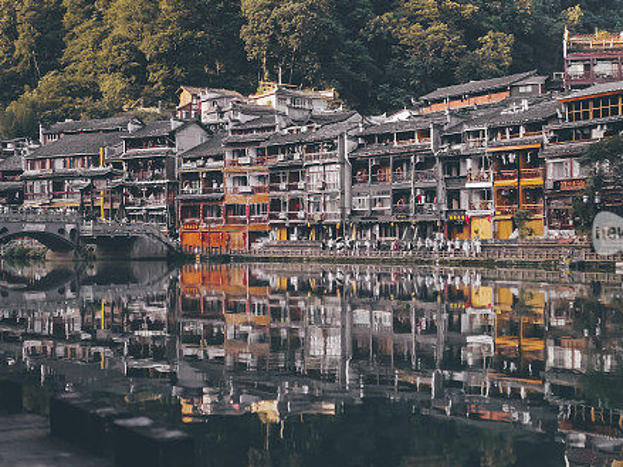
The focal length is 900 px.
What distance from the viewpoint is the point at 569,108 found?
68535 millimetres

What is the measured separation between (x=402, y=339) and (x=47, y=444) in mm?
15835

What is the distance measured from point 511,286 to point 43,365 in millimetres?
31763

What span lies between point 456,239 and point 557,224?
28.6 ft

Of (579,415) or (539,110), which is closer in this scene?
(579,415)

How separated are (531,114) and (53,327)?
50157mm

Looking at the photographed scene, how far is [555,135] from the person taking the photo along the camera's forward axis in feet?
227

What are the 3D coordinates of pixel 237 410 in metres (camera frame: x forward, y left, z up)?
(16.01, 1.31, -3.16)

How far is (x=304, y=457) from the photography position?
42.5 feet

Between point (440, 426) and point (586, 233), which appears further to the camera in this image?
point (586, 233)

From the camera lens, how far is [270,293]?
46871 millimetres

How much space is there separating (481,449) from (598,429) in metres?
2.34

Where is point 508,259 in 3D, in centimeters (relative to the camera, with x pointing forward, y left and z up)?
(6340, -1407, -182)

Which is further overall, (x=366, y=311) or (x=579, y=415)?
(x=366, y=311)

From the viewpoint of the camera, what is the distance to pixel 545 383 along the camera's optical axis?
61.0ft

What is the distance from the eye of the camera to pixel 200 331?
2872cm

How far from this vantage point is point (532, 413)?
15737 millimetres

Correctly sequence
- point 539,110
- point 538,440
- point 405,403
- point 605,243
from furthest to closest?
point 539,110 > point 605,243 > point 405,403 > point 538,440

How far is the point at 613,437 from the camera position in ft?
45.7

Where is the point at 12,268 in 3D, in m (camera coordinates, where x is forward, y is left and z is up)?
(80.24, 26.51, -3.14)

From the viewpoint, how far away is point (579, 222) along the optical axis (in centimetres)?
6105

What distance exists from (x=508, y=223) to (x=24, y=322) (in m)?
49.5

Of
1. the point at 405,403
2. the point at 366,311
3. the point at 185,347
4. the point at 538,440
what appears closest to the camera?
the point at 538,440
